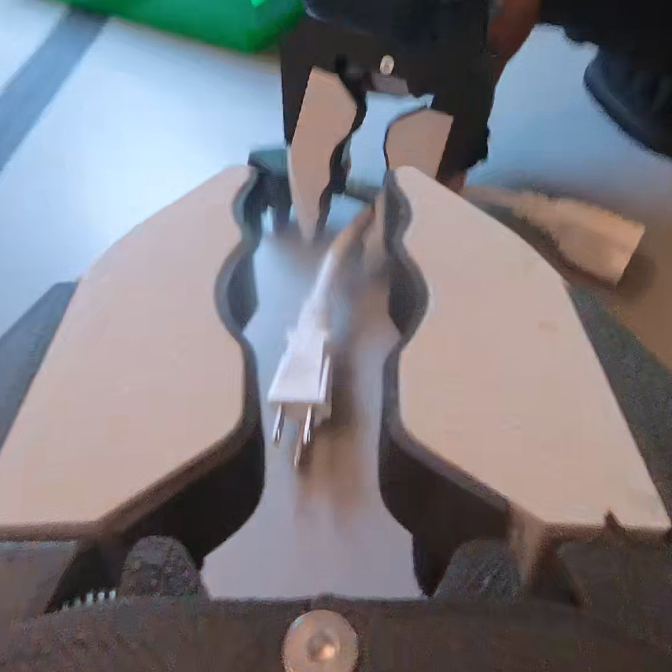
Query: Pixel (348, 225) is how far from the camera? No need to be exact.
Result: 0.33 m
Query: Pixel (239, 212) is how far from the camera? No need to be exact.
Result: 0.11 m
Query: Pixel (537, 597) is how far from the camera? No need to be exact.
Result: 0.07 m
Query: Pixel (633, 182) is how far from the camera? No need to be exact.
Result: 0.36 m
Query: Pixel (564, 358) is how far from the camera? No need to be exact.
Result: 0.08 m
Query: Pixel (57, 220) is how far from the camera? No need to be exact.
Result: 0.36 m
